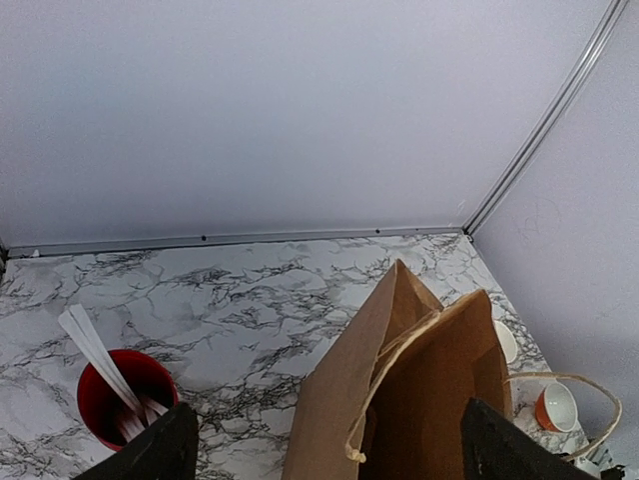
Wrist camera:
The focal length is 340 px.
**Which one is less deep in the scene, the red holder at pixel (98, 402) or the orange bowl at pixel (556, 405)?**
The red holder.

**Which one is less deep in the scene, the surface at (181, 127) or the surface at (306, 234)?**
The surface at (181, 127).

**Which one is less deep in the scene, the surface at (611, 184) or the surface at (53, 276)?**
The surface at (53, 276).

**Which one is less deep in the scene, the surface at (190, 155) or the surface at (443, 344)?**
The surface at (443, 344).

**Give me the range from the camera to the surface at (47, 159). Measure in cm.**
About 39.1 centimetres.

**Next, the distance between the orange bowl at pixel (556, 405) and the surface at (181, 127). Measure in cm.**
About 90.1 centimetres.

